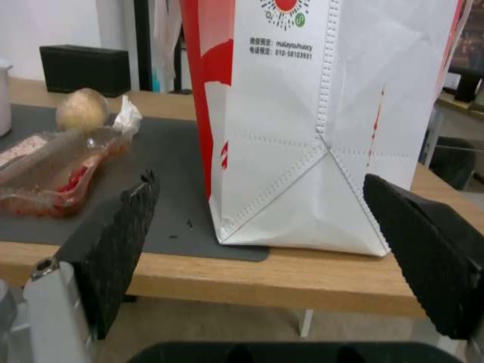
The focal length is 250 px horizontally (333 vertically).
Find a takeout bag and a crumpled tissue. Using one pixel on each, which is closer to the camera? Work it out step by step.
Takeout bag: at (313, 126), depth: about 24.4 cm
Crumpled tissue: at (126, 116), depth: about 49.2 cm
Depths: 24.4 < 49.2
Closer to the camera: takeout bag
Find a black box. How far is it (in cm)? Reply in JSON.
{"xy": [85, 67], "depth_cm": 70.0}
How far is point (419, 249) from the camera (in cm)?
8.6
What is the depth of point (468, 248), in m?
0.07
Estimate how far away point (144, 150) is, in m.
0.46
